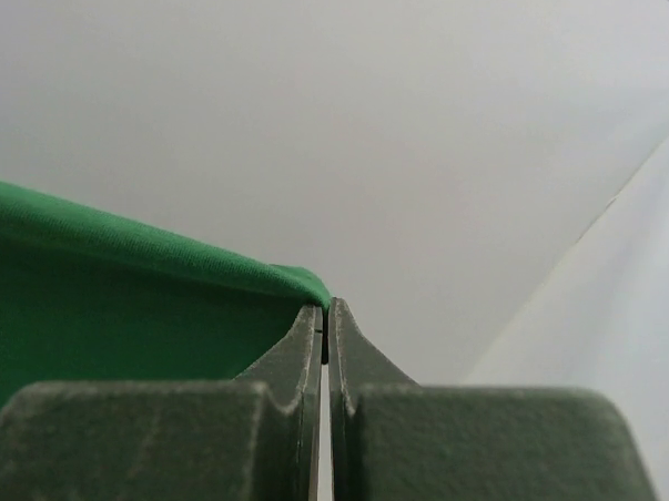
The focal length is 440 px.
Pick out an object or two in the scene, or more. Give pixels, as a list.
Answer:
- cloth [109, 303]

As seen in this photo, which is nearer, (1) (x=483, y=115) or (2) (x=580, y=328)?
(2) (x=580, y=328)

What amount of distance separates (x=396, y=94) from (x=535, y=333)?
326 mm

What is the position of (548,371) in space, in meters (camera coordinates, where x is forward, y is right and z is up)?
(0.475, 0.235, -0.133)

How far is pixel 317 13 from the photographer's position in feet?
1.517

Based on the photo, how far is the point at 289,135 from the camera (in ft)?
1.638

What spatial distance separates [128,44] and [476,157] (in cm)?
41.0

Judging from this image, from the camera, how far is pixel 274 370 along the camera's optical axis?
8.5 cm

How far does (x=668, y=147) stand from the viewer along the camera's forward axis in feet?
1.571

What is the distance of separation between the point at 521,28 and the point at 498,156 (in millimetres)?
138

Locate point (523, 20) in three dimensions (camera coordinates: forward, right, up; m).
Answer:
(0.469, 0.204, 0.249)

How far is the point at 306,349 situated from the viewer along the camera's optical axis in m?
0.097

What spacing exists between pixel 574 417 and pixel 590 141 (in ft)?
1.848

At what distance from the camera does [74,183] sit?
515 millimetres

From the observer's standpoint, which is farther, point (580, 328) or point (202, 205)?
point (202, 205)

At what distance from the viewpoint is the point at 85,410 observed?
0.108 feet

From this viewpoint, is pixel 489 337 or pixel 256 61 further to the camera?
pixel 489 337

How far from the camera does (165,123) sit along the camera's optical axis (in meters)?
0.496
